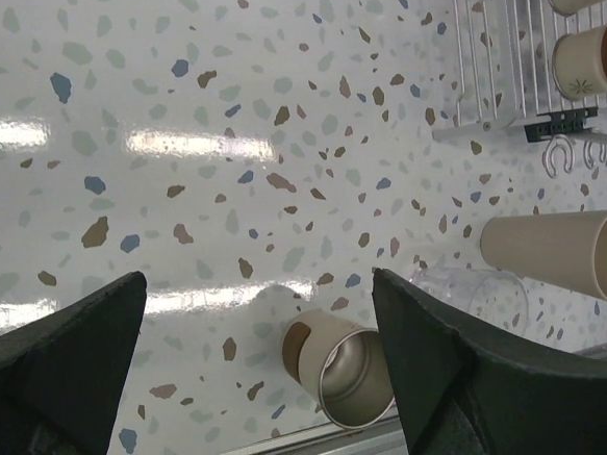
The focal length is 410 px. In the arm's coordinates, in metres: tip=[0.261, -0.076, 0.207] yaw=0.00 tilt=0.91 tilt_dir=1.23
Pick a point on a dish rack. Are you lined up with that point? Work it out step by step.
Dish rack: pixel (508, 27)
Spot straight below the gripper: (172, 236)
Gap right in the picture ≈ 0.267 m
Gap up in the picture ≈ 0.181 m
Picture right, in the arm's axes = (cos(yaw), sin(yaw)) = (cos(0.00), sin(0.00)) = (1.000, 0.000)
Picture up, in the arm's axes = (-sin(yaw), cos(yaw)) = (0.000, 1.000)
Move = gap right × picture right + gap up × picture up = 0.267 × (1.000, 0.000) + 0.181 × (0.000, 1.000) = (0.267, 0.181) m
Target = tip + move = (0.261, -0.076) + (0.267, 0.181) = (0.528, 0.105) m
Distance to move = √(0.267² + 0.181²) = 0.323 m
Lined up (within 0.02 m)? 0.323 ≥ 0.02, so no
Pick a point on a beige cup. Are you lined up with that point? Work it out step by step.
Beige cup: pixel (557, 249)
Spot straight below the gripper: (172, 236)
Gap right in the picture ≈ 0.348 m
Gap up in the picture ≈ -0.015 m
Picture right, in the arm's axes = (cos(yaw), sin(yaw)) = (cos(0.00), sin(0.00)) = (1.000, 0.000)
Picture up, in the arm's axes = (-sin(yaw), cos(yaw)) = (0.000, 1.000)
Move = gap right × picture right + gap up × picture up = 0.348 × (1.000, 0.000) + (-0.015) × (0.000, 1.000) = (0.348, -0.015) m
Target = tip + move = (0.261, -0.076) + (0.348, -0.015) = (0.609, -0.091) m
Distance to move = √(0.348² + (-0.015)²) = 0.348 m
Lined up (within 0.02 m)? 0.348 ≥ 0.02, so no
